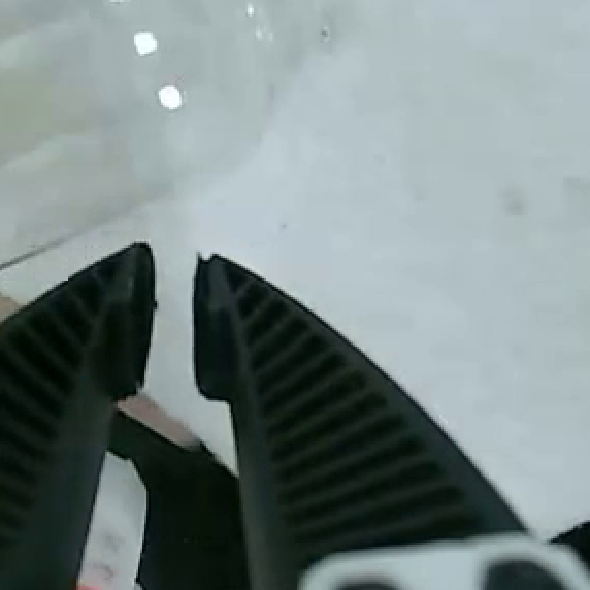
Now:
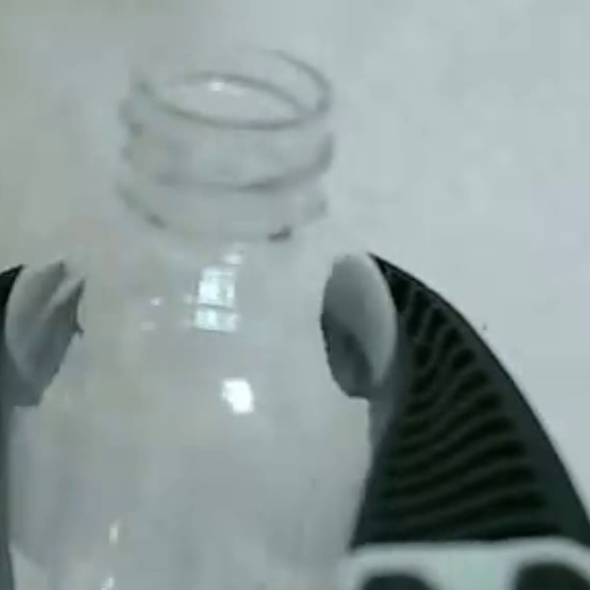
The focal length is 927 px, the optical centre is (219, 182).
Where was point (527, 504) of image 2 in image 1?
on the gripper
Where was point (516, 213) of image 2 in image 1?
out of view
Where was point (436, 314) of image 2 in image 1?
on the gripper
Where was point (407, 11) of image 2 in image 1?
out of view
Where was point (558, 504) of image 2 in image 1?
on the gripper
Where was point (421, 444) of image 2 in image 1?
on the gripper
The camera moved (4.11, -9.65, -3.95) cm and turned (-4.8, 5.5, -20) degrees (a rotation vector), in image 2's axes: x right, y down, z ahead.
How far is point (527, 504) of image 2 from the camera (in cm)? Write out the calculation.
Match in image 1: it moves with the camera, so can't triangulate
Estimated depth ≈ 8.8 cm
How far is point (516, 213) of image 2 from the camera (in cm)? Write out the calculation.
Match in image 1: out of view, so can't triangulate
Estimated depth ≈ 16.9 cm
